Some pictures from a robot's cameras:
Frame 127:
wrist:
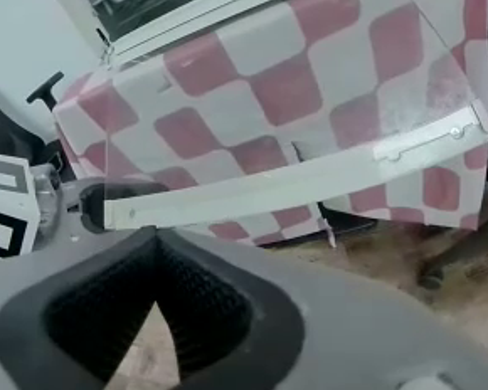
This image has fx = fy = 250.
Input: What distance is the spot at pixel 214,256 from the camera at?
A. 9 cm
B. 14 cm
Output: A. 9 cm
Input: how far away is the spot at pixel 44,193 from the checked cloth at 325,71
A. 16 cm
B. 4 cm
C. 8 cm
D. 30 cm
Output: D. 30 cm
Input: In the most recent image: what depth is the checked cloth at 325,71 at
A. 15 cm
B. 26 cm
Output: B. 26 cm
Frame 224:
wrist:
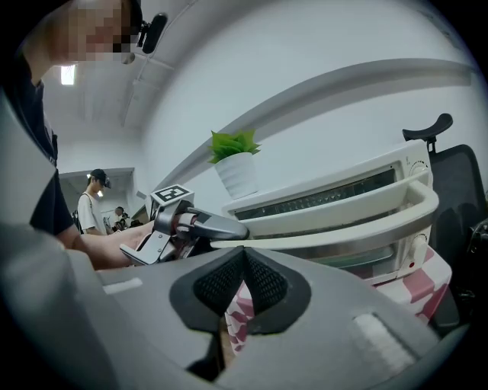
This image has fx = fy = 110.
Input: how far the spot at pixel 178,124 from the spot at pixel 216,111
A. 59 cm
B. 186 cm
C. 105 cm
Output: A. 59 cm
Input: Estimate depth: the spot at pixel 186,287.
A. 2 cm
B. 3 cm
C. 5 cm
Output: C. 5 cm
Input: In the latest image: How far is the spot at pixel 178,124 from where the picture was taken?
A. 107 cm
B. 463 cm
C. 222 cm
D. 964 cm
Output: A. 107 cm
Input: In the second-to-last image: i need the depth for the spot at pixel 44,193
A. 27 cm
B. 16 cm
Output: B. 16 cm
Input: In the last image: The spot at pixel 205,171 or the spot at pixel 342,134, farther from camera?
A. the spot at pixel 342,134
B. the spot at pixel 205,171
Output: B. the spot at pixel 205,171
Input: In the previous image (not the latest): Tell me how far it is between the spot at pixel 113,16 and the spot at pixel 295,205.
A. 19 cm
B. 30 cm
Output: B. 30 cm
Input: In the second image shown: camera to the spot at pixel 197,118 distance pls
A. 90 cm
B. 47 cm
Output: A. 90 cm
